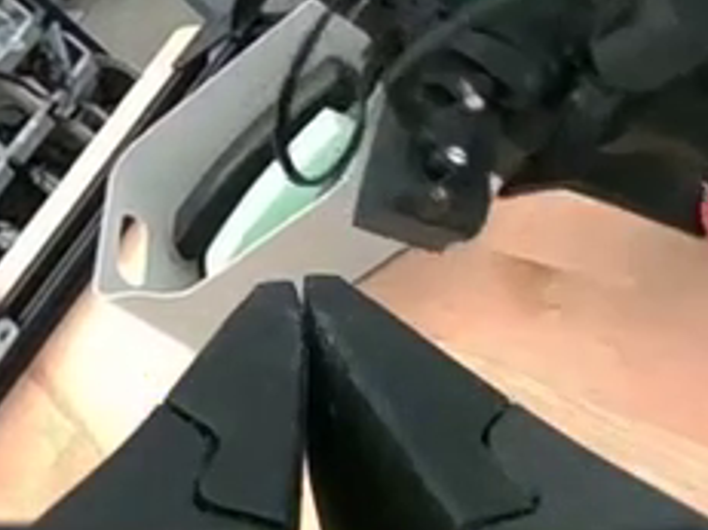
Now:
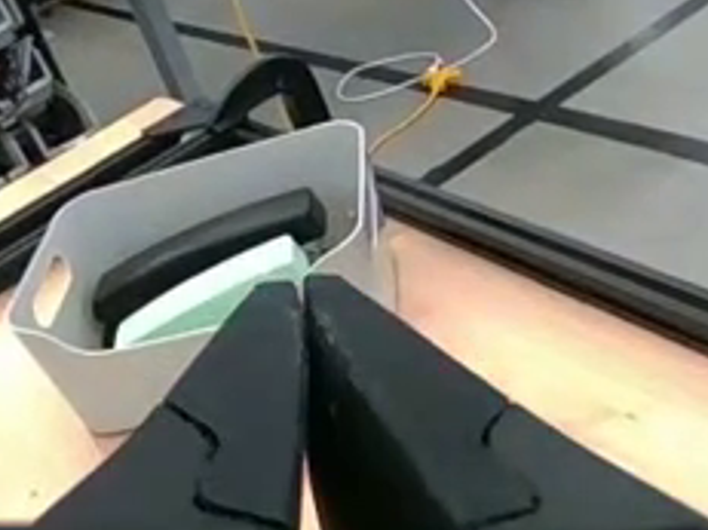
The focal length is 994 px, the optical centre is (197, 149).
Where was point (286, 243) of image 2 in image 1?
[328, 116]
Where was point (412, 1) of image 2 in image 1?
out of view
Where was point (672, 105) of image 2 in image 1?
out of view
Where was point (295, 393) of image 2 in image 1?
on the gripper
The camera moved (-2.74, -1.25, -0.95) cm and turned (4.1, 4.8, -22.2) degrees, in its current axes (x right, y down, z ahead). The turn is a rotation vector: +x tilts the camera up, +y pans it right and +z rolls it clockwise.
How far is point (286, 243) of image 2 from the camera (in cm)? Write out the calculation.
Same point in image 1: (328, 116)
Lens distortion: small
With the camera's turn undone = (328, 116) rotated by (-4.1, -4.8, 22.2) degrees = (235, 221)
Parallax in x = 235 − 286 = -51 px
Pixels from centre = 235 − 197 = 38 px
Depth = (focal length × move right − pixels from centre × move ahead) / parallax = (994 × (-2.74) − 38 × (-0.95)) / (-51) = (-2723.56 − (-36.1)) / (-51) = -2687.46 / (-51) = 52.7 cm
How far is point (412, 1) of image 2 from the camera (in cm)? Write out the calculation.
Same point in image 1: out of view, so can't triangulate
Estimated depth ≈ 341.5 cm
